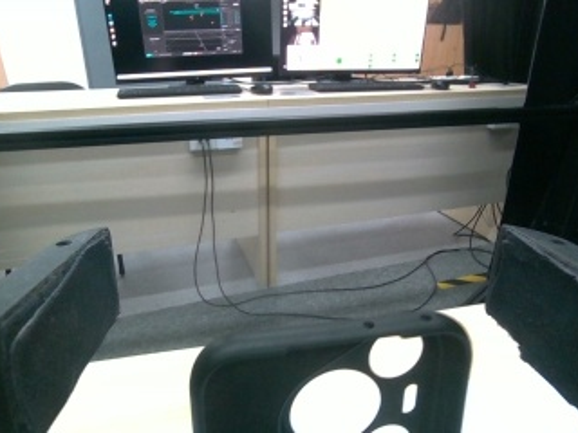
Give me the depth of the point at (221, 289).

158 cm, roughly.

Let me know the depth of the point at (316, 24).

Its depth is about 155 cm.

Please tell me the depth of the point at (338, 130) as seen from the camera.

Roughly 99 cm from the viewpoint.

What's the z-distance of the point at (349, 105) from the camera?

Maybe 119 cm.

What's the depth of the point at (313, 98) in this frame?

Approximately 132 cm.

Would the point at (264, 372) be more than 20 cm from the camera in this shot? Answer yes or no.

No

